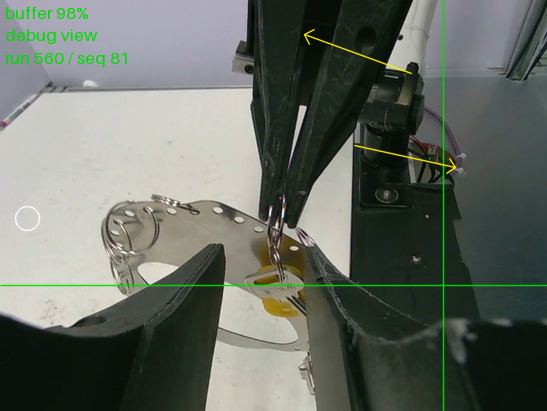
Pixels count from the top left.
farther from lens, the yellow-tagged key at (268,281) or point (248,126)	point (248,126)
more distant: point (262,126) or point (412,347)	point (262,126)
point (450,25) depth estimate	0.68 meters
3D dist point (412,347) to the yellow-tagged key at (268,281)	0.13 meters
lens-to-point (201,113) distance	0.72 meters
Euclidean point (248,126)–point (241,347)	0.40 meters
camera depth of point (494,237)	0.44 meters
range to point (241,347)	0.39 meters
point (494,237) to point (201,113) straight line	0.54 meters
